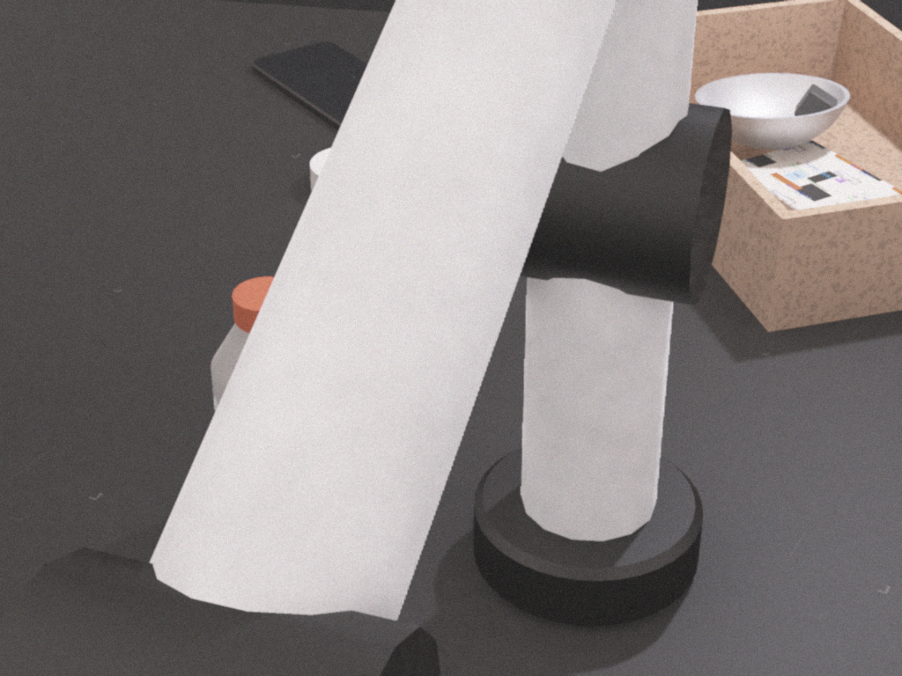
Can you see whether the point at <844, 172> or the point at <361, 259> is farther from the camera? Answer in a sentence. -> The point at <844, 172>, it's more distant.
Depth estimate for the cube @ <815, 101>, please. I need it in centimetres. Tell me briefly. -> Approximately 107.3 cm.
What's the distance from my viewpoint to the point at <507, 443> in centimetres? Answer in a sentence. -> The point at <507, 443> sits about 86.0 cm away.
Estimate the distance between the camera and the bowl @ <772, 103>. I need it in centimetres. Answer in a sentence. -> I'd say 113.2 cm.
is the point at <521, 308> nearer to camera compared to the point at <152, 101>
Reply YES or NO. -> YES.
